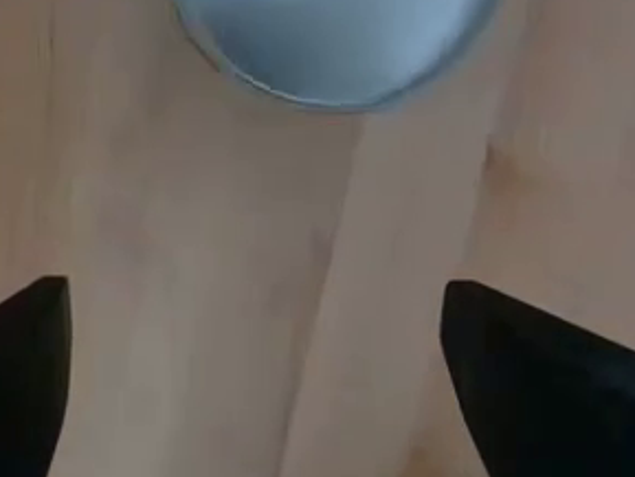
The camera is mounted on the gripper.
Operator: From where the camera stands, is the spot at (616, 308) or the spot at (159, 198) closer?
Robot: The spot at (159, 198)
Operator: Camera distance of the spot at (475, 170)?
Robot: 26.1 cm
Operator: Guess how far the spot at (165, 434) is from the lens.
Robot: 26.5 cm
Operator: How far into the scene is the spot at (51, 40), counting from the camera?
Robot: 22.0 cm
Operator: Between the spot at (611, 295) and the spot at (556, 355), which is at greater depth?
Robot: The spot at (611, 295)
